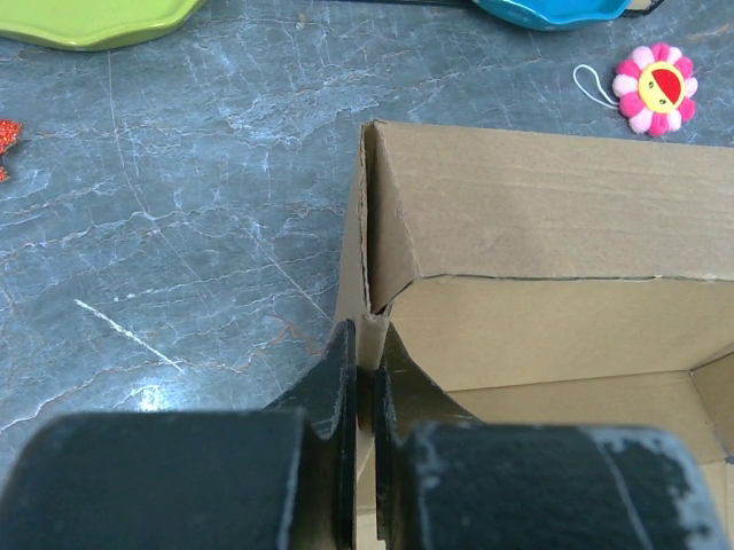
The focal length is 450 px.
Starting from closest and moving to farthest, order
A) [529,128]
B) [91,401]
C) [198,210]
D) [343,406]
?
[343,406] < [91,401] < [198,210] < [529,128]

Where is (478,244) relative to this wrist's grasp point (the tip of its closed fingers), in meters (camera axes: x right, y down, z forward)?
(0.024, -0.025, -0.052)

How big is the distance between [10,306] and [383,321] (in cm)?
22.4

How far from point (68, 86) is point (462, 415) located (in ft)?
0.935

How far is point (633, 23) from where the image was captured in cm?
36.9

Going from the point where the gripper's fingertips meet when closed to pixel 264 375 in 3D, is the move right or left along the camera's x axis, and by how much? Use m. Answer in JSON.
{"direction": "left", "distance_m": 0.059}

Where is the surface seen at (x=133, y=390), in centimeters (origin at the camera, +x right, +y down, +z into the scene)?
(-12.5, 5.9, 23.3)

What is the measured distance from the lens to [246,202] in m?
0.264

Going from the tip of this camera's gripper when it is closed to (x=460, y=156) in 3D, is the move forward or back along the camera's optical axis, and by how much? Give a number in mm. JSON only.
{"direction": "back", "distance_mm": 32}

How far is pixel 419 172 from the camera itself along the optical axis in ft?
0.362

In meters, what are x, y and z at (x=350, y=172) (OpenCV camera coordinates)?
(-0.015, -0.066, 0.284)

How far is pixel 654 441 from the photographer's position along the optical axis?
33 millimetres

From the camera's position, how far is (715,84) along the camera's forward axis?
0.381 m

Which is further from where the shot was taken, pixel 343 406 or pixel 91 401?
pixel 91 401

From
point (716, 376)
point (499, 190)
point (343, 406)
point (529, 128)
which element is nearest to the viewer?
point (343, 406)

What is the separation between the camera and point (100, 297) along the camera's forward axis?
23.6 cm

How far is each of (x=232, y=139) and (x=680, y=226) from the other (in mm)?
235

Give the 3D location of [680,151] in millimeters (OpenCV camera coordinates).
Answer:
(96, -39, 139)

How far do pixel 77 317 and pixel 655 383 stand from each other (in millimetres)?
341

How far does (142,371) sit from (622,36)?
427 millimetres

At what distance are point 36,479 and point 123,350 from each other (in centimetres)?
23.1

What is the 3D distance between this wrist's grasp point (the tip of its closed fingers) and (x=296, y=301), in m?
0.121

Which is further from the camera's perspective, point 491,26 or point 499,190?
point 491,26

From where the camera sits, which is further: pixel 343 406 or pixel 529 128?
pixel 529 128

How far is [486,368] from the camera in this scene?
246 millimetres

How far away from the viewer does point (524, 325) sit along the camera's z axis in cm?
21.6

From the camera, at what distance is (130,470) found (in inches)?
1.26
